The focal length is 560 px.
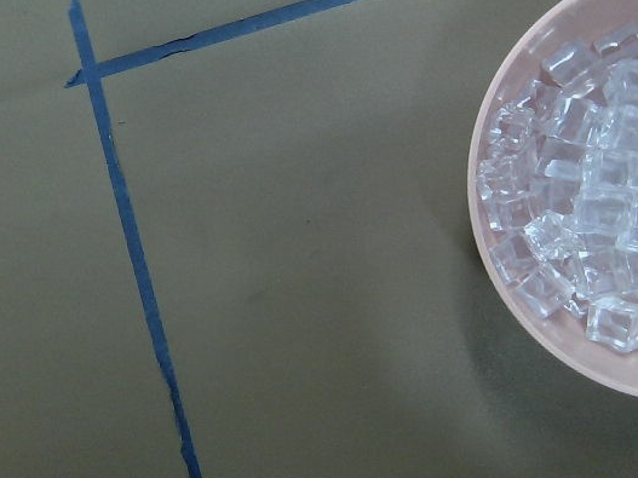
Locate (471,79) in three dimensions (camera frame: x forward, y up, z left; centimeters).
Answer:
(34.9, 10.1, -9.6)

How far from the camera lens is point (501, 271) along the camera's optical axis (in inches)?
11.59

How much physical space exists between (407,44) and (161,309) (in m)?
0.23

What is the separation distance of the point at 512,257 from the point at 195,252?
0.20m

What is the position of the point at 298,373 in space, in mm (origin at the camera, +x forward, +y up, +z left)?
(364, -87, 13)

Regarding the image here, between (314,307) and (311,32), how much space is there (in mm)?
178

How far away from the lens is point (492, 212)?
305mm

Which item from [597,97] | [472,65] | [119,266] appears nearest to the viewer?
[597,97]

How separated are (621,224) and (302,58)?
0.21 m

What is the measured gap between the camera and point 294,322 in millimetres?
364

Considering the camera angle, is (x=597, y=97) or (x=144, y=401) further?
(x=144, y=401)

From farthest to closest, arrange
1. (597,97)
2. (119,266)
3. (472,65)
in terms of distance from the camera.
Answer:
1. (119,266)
2. (472,65)
3. (597,97)

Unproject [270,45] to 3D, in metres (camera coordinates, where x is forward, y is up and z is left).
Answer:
(0.360, 0.126, 0.031)

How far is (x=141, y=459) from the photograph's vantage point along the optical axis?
375mm

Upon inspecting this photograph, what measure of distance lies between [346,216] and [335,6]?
0.14 meters

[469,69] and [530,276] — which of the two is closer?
[530,276]

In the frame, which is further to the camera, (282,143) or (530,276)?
(282,143)

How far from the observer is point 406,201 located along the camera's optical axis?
35.5cm

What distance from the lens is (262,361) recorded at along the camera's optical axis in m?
0.37

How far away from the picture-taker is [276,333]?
1.197 feet

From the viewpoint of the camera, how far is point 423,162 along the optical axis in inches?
13.90

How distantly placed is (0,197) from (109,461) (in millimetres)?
191

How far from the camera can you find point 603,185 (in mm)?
291
